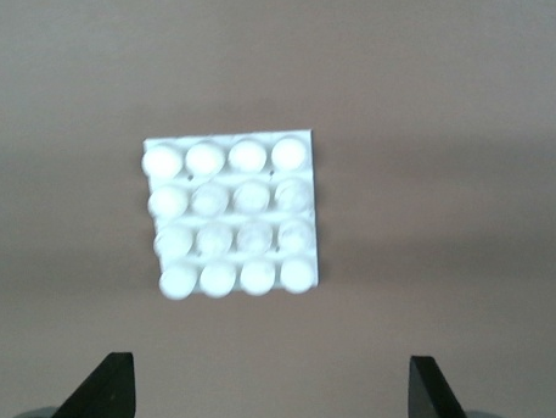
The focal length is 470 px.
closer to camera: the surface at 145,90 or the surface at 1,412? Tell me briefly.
the surface at 145,90

